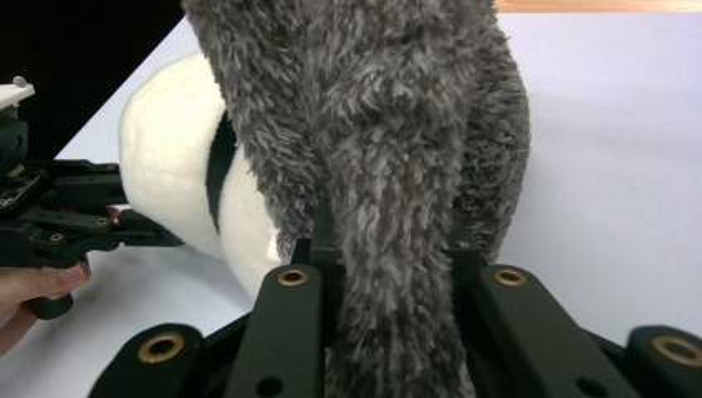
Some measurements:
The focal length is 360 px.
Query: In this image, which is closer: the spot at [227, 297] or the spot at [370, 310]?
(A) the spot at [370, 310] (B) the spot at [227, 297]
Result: A
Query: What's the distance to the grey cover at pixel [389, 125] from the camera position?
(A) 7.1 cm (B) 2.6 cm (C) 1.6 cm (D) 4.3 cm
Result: A
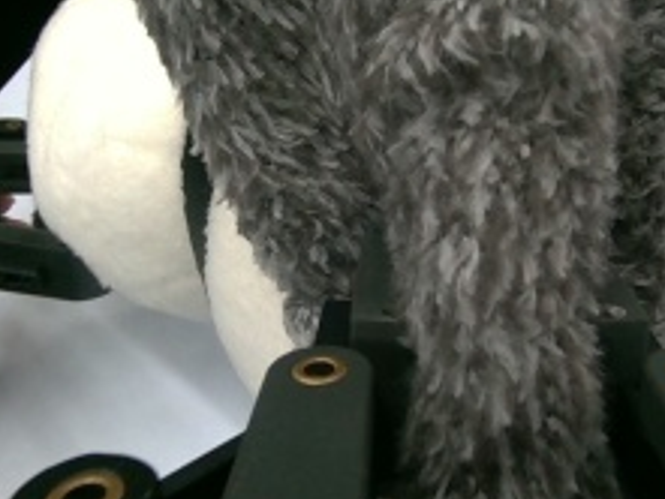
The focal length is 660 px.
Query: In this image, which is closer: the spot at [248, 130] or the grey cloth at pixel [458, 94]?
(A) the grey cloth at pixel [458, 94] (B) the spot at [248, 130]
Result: A
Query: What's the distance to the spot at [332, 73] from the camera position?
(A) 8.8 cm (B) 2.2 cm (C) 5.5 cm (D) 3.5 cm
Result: A
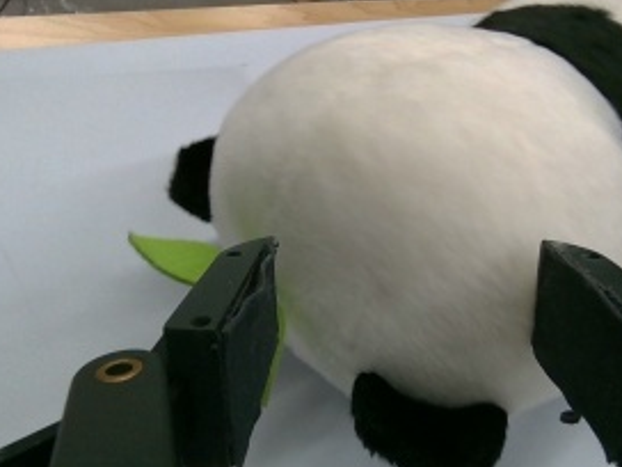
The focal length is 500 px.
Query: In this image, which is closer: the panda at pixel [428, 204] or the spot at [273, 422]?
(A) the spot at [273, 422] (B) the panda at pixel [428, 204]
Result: B
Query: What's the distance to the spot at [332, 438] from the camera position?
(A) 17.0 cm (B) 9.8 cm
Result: A
